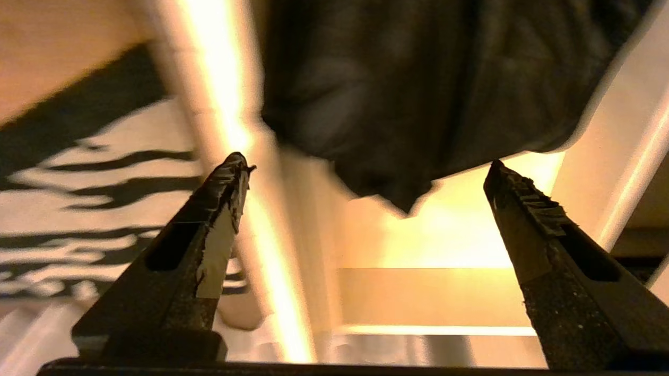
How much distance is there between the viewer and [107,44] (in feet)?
1.643

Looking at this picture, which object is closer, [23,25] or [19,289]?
[23,25]

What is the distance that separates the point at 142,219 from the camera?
0.695m

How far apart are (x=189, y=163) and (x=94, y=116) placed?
0.537 ft

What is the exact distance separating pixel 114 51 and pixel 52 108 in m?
0.162

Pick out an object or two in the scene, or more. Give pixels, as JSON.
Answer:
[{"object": "dark fabric", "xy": [420, 86]}, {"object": "pale drawer floor", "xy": [473, 230]}]

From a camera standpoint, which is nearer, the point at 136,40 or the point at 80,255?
the point at 136,40

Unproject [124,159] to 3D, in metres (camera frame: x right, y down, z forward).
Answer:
(-0.375, -0.051, 0.614)

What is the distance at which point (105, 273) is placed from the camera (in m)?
0.795

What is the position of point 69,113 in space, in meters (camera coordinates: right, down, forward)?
(-0.437, -0.123, 0.565)

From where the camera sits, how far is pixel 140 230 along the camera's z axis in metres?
0.713

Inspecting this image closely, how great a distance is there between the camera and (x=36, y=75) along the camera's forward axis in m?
0.528

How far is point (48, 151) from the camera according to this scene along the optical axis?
0.607 meters

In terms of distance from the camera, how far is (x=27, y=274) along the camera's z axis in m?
0.809

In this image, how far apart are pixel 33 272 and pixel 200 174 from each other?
0.540 meters

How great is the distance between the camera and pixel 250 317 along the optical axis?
0.883m

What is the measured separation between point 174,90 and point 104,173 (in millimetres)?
232
